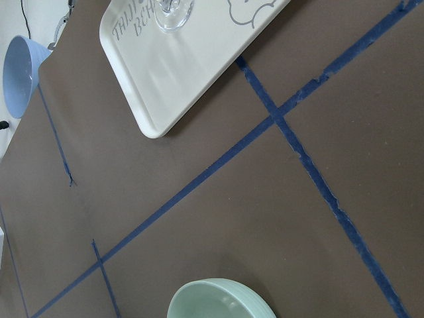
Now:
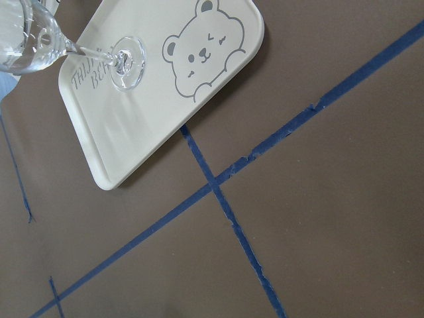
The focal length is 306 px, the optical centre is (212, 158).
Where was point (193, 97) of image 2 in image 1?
[251, 22]
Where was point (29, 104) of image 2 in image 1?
[68, 66]
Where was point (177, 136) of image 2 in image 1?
[233, 70]
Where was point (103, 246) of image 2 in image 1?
[150, 200]
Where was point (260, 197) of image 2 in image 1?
[335, 120]
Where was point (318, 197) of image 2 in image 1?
[410, 110]
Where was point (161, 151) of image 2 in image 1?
[213, 89]
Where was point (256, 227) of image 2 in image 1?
[329, 156]
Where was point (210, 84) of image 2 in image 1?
[271, 4]
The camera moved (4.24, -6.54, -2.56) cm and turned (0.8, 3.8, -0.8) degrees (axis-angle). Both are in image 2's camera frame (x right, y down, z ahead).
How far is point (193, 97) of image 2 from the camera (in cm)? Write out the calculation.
Same point in image 1: (251, 22)
Lens distortion: small
Without the rotation = (251, 22) rotated by (-0.8, -3.8, 0.8) degrees = (232, 28)
Shift in y = 28 - 97 = -69 px
Pixels from centre = 28 - 158 = -130 px
Depth = (focal length * move down - pixels from centre * move ahead) / shift = (306 * (-6.54) - (-130) * (-2.56)) / (-69) = (-2001.24 - 332.8) / (-69) = -2334.04 / (-69) = 33.8 cm
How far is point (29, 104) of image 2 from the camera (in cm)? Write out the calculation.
Same point in image 1: (68, 66)
Lens distortion: small
Without the rotation = (68, 66) rotated by (-0.8, -3.8, 0.8) degrees = (44, 65)
Shift in y = 65 - 104 = -39 px
Pixels from centre = 65 - 158 = -93 px
Depth = (focal length * move down - pixels from centre * move ahead) / shift = (306 * (-6.54) - (-93) * (-2.56)) / (-39) = (-2001.24 - 238.08) / (-39) = -2239.32 / (-39) = 57.4 cm
